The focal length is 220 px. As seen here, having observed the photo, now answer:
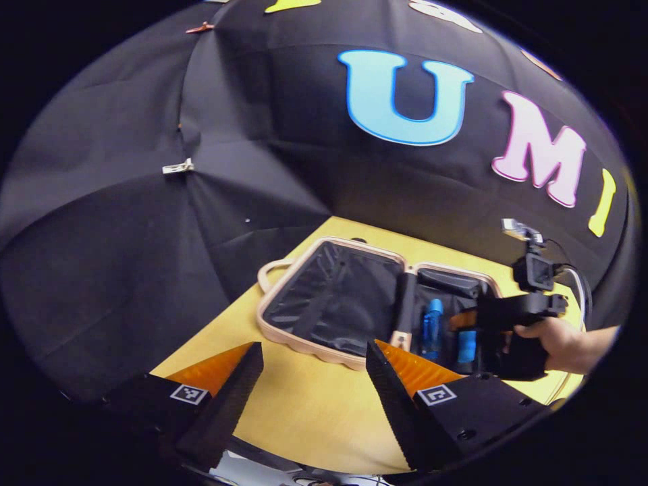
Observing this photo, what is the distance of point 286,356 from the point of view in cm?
31.1

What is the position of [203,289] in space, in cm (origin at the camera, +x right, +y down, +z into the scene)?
(-38.1, 16.8, 59.4)

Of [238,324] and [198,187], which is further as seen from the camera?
[198,187]

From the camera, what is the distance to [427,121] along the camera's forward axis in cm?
38.7

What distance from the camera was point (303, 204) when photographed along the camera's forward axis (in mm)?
702

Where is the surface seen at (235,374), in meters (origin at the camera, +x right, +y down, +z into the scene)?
(-0.048, 0.082, 0.091)

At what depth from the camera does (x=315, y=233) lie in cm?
69.3

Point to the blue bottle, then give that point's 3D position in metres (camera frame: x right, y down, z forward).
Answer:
[432, 327], at (0.207, 0.180, 0.343)

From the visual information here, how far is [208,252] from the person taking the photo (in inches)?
23.27

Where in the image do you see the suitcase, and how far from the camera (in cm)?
(303,341), 29.7 cm

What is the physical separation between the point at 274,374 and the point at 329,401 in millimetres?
101

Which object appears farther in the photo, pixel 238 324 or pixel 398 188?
pixel 398 188

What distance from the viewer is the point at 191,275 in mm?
555

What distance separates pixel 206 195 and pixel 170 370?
1.682ft

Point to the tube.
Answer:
[466, 345]

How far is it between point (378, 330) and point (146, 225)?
0.594 metres

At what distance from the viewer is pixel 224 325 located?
1.136 ft

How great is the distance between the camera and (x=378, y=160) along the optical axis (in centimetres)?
52.2

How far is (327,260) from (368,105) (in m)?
0.437

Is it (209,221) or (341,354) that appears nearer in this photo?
(341,354)
